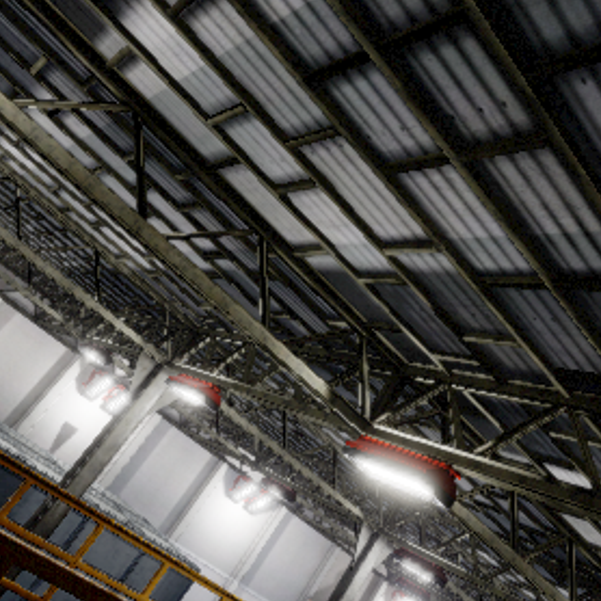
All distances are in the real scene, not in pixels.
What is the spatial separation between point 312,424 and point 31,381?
15.7 m

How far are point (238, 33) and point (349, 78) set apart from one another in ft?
3.40

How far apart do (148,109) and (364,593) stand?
3495cm

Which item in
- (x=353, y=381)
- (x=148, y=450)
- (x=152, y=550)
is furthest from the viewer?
(x=148, y=450)

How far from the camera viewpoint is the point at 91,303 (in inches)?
590

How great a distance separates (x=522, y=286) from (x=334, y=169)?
1991 millimetres

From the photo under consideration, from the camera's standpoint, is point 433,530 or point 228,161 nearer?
point 228,161

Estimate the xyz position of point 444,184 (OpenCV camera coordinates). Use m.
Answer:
(1.16, -0.93, 5.35)

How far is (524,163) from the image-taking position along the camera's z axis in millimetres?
4520

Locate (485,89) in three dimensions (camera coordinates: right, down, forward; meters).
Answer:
(1.18, -1.33, 4.19)

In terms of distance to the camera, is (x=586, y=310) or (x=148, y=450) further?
(x=148, y=450)

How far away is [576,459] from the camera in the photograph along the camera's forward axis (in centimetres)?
844

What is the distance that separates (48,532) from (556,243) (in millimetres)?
12769

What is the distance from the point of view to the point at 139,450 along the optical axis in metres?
31.3

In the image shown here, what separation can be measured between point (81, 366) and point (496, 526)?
19.8 meters

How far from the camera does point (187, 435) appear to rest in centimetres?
3227

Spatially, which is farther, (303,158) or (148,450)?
(148,450)

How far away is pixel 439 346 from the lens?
325 inches

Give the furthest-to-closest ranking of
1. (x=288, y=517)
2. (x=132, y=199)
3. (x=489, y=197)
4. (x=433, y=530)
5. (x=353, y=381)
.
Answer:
(x=288, y=517)
(x=433, y=530)
(x=353, y=381)
(x=132, y=199)
(x=489, y=197)

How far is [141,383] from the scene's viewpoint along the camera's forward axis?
51.1 feet

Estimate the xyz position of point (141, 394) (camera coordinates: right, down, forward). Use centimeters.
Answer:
(-322, 196, 1541)

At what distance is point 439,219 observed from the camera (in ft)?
19.1

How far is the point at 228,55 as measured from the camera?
5.81 m
